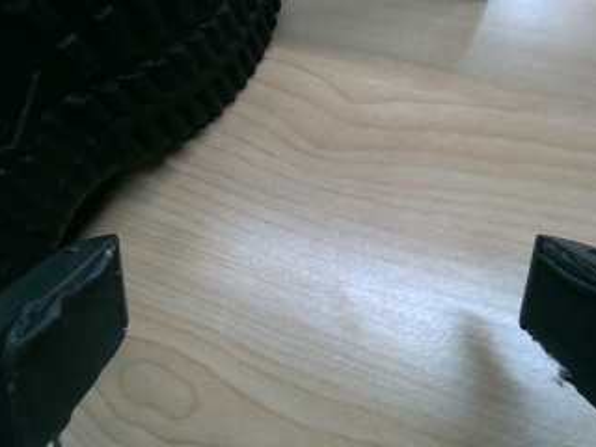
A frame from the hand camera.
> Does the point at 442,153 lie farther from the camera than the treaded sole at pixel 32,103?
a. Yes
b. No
a
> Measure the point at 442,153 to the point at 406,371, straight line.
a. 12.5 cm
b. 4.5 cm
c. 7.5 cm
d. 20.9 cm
c
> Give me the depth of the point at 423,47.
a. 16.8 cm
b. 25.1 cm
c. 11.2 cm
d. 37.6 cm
a
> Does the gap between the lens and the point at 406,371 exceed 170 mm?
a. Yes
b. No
b
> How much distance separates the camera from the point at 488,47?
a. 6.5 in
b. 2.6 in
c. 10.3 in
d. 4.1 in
a
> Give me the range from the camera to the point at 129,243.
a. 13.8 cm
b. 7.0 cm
a
